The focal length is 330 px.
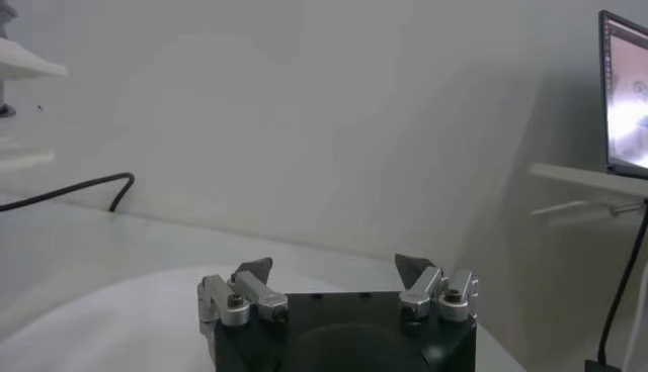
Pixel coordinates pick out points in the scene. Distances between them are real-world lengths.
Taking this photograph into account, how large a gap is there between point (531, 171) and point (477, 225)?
15.2 cm

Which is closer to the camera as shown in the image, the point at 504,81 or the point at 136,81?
the point at 136,81

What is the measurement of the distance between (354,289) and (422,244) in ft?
0.755

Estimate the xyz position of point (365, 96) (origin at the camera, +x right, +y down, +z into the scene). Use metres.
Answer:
(0.061, -0.152, 0.532)

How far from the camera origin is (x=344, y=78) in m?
0.518

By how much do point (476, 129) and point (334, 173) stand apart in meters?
0.266

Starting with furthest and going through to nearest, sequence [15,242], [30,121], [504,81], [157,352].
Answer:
[504,81] > [30,121] > [15,242] > [157,352]

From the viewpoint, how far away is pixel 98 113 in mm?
465

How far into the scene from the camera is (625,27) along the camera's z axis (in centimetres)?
52.9

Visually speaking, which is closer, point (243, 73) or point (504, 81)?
point (243, 73)

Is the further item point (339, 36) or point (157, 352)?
point (339, 36)

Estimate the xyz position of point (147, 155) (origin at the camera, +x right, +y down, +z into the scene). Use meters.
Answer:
(-0.264, -0.054, 0.488)

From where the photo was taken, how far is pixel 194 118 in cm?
48.9

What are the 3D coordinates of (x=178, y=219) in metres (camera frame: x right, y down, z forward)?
(-0.228, 0.043, 0.513)

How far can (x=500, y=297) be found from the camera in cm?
67.9

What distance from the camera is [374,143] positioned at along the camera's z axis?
1.814 feet

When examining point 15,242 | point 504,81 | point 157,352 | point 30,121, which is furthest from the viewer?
point 504,81

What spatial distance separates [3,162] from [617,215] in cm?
62.8

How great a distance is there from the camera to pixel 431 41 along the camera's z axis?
53.4 cm

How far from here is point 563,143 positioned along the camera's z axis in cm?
63.0

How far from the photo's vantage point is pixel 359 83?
1.723 ft

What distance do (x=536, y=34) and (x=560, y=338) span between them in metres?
0.635

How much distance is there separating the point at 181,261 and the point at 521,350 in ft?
2.370
